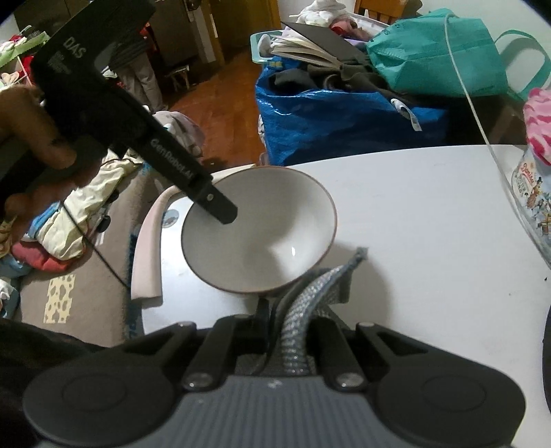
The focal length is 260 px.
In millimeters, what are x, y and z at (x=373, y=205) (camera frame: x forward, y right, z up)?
(256, 103, 38)

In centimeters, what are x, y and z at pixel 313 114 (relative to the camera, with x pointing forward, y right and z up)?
(38.8, 6.2, 21.2)

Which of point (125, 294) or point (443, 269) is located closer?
point (443, 269)

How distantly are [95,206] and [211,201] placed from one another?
0.664 m

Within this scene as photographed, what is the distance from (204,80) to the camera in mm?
2529

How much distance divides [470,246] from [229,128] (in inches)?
72.18

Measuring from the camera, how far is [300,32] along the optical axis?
0.346 metres

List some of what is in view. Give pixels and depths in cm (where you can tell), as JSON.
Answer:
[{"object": "grey scrubbing cloth", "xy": [303, 310]}, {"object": "beige edge guard", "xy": [148, 255], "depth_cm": 24.8}, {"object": "bowl", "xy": [258, 231], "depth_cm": 19.8}, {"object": "white counter", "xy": [413, 213], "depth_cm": 24.3}, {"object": "glass jar", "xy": [530, 206]}]

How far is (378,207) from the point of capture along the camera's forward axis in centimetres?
25.4

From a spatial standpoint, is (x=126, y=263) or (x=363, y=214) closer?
(x=363, y=214)

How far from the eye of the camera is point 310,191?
0.179 meters

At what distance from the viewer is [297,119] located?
0.407 meters

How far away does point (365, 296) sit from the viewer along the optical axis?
0.670ft

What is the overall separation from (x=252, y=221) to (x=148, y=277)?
0.125m

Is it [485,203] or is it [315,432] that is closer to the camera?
[315,432]

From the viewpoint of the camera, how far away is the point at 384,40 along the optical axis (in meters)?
0.321

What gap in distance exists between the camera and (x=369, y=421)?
4.0 centimetres

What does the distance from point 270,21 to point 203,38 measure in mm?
955
